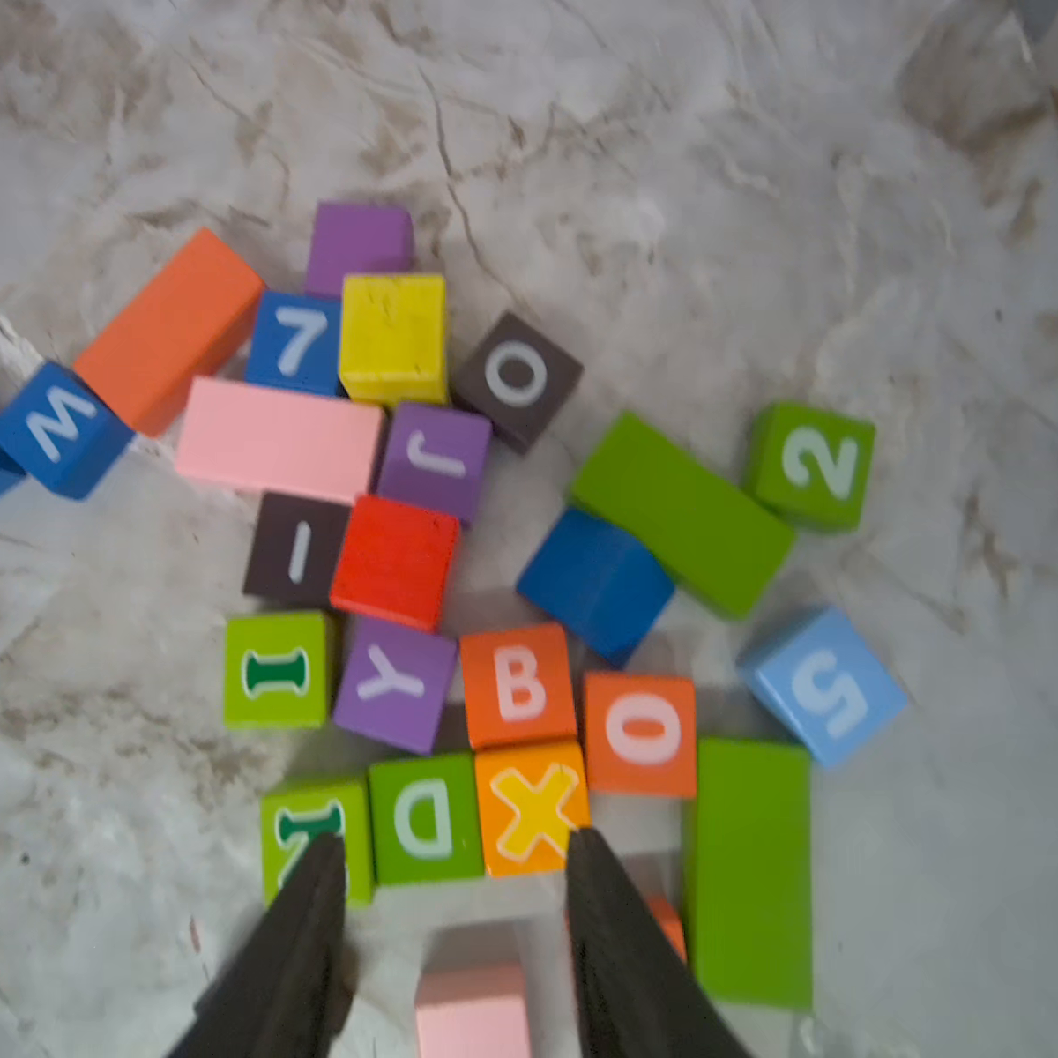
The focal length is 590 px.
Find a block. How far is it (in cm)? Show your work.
Pixel: (179, 332)
Edges: (109, 406), (243, 261)
Span in the image = sqrt((243 - 109)**2 + (406 - 261)**2) = 197 px
Physical span ~ 5.9 cm
Distance = focal length * physical span / span in the image = 590 * 5.9 / 197 = 17.7 cm
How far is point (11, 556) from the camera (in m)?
0.192
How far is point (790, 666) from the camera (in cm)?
16.0
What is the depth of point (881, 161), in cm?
19.8
